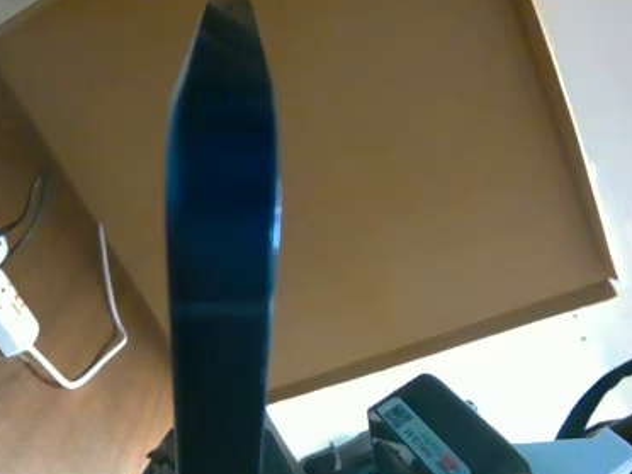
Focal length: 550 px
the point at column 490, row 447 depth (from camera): 0.153 m
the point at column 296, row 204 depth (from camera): 0.950 m
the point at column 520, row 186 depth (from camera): 0.950 m
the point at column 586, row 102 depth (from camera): 2.160 m
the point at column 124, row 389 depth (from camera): 0.816 m
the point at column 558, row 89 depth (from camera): 0.896 m
